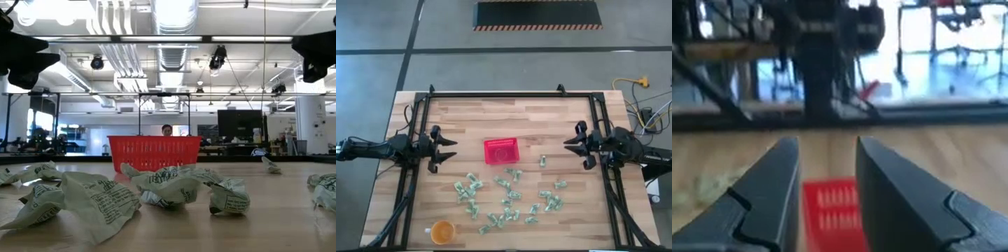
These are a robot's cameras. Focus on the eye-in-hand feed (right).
<question>From where this photo was taken, how far away is the basket at (838, 228)? Tell me briefly.</question>
<answer>About 46 cm.</answer>
<question>Is pixel (713, 61) at a shallower depth than pixel (748, 110)?</question>
<answer>nope</answer>
<question>Is pixel (891, 190) at less than 20 cm from the camera?</question>
<answer>yep</answer>
<question>Pixel (811, 115) — depth? Tell me briefly.</question>
<answer>The camera is 76 cm from pixel (811, 115).</answer>
